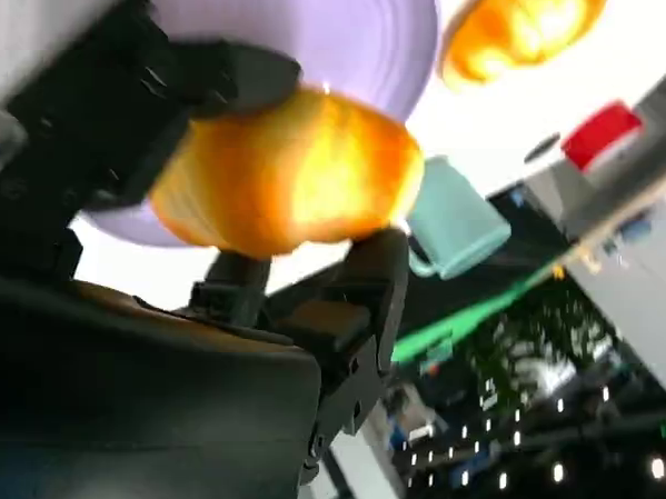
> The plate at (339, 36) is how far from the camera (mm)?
220
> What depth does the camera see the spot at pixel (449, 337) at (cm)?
114.8
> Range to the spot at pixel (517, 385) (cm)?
388.3
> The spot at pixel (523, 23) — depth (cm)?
24.9
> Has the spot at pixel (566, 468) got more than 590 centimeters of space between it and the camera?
nope
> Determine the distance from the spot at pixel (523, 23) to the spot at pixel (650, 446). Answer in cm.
543.6
